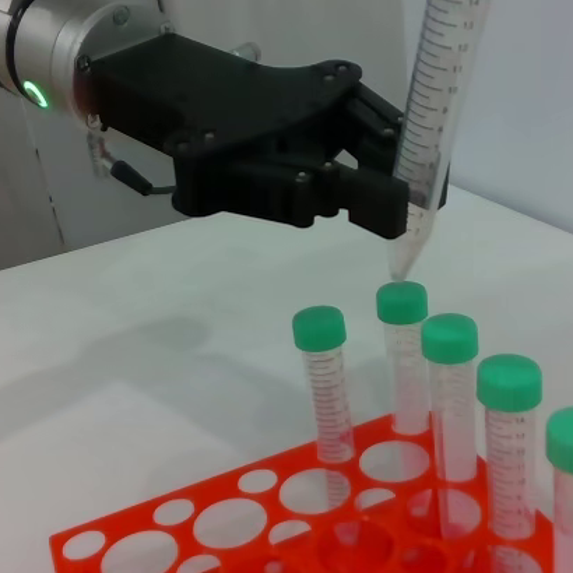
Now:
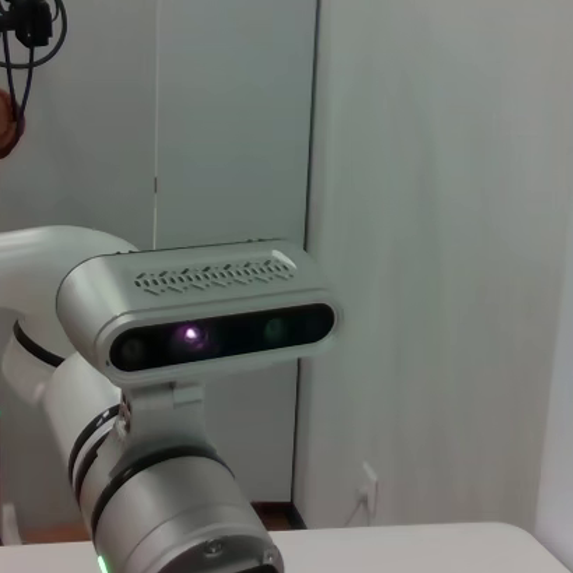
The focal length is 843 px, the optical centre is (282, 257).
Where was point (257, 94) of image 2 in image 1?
out of view
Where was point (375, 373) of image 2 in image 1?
hidden
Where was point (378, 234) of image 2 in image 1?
out of view
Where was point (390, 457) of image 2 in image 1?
hidden
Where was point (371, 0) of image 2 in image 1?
out of view
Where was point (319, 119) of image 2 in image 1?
out of view
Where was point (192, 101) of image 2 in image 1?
out of view
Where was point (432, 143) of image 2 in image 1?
out of view
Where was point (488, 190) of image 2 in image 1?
out of view
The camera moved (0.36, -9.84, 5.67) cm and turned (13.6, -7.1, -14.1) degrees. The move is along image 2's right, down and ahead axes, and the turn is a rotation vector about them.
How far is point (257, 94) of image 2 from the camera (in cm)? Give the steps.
Match in image 1: out of view, so can't triangulate
Depth by eye: about 199.0 cm
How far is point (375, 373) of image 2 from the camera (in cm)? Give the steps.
Match in image 1: hidden, so can't triangulate
Depth by eye: about 168.5 cm
